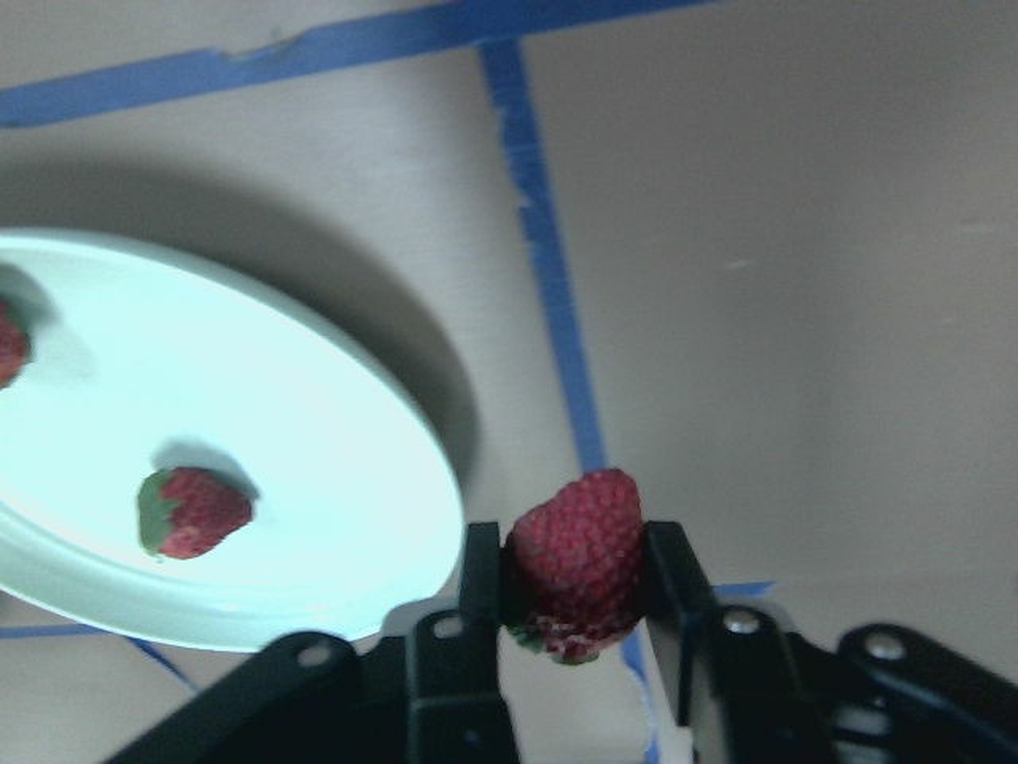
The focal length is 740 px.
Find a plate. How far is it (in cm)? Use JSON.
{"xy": [170, 362], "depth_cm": 22.2}
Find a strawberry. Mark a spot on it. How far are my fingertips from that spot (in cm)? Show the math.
Where the fingertips would meet: pixel (574, 561), depth: about 15.9 cm
Strawberry: pixel (575, 549), depth: about 13.2 cm
Ahead = object depth - fingertip depth = 13.2 - 15.9 = -2.7 cm
Right of the fingertips: about -0.2 cm
Down from the fingertips: about -0.9 cm
Straight-line distance = sqrt(ahead^2 + right^2 + down^2) = sqrt((-2.7)^2 + (-0.2)^2 + (-0.9)^2) = 2.9 cm
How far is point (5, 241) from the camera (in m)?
0.171
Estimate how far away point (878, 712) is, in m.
0.098
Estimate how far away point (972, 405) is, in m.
0.230
